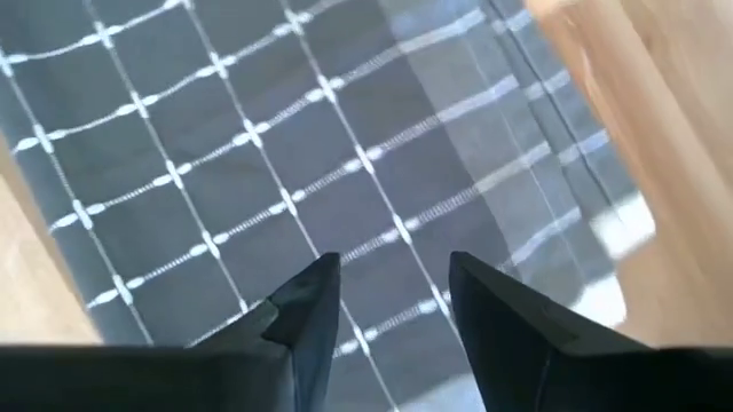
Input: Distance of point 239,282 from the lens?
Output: Roughly 15 cm from the viewpoint.
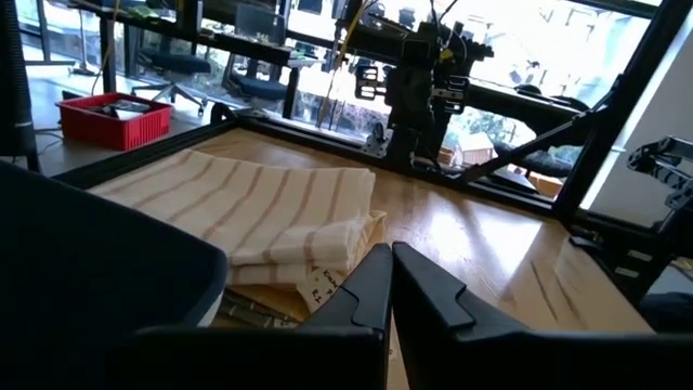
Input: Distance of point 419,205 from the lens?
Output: Roughly 64 cm from the viewpoint.
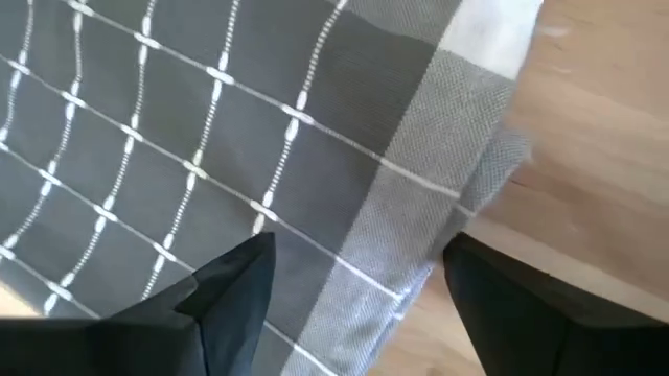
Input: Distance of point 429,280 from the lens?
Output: Roughly 11 cm from the viewpoint.
